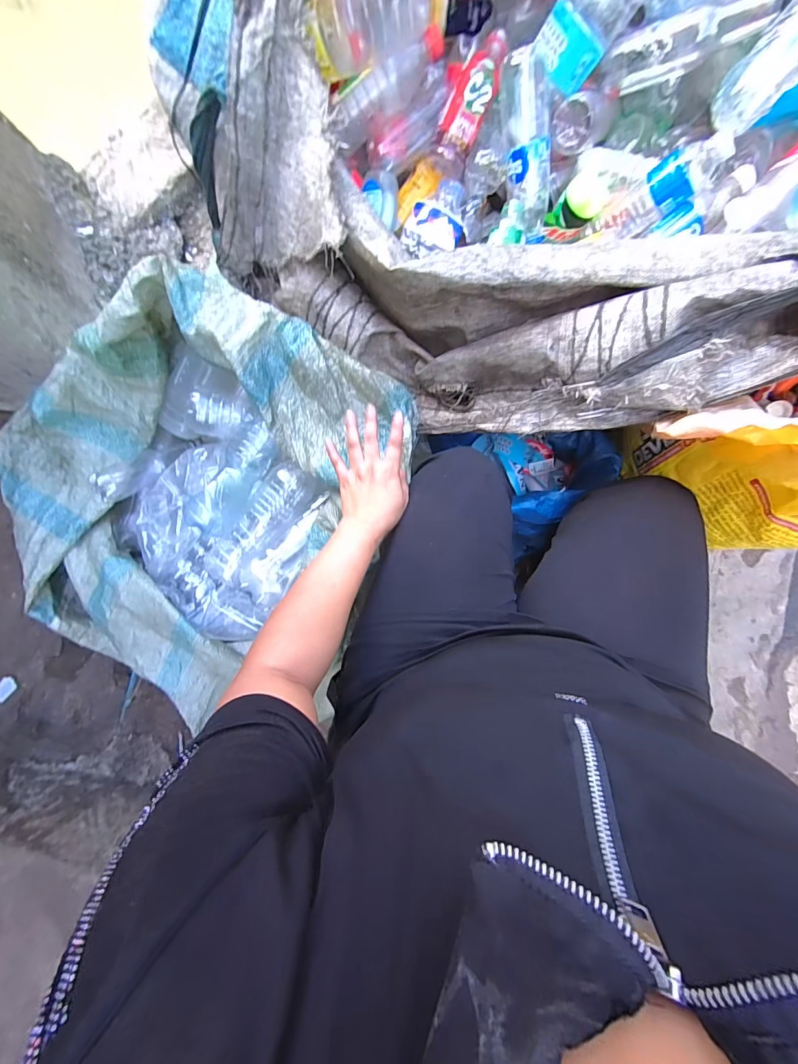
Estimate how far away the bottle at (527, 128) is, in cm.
58.2
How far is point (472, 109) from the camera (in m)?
0.54
